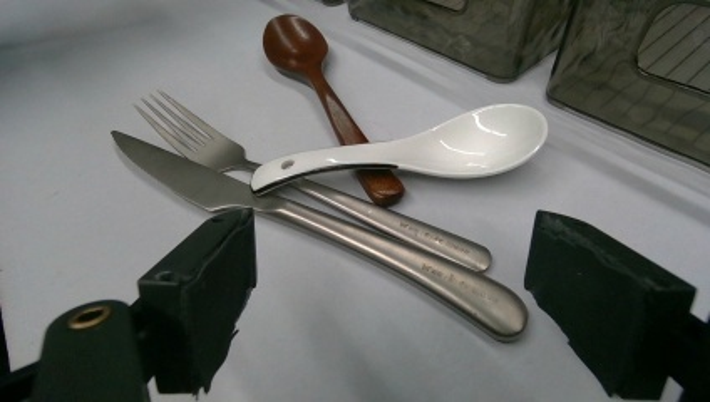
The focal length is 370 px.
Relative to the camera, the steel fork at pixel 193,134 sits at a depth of 8 inches.
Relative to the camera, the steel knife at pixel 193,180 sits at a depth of 7 inches.
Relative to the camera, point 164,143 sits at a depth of 8 inches.
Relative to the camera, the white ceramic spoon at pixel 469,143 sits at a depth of 7 inches.
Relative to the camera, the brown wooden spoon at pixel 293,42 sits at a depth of 9 inches.
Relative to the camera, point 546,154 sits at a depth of 7 inches.
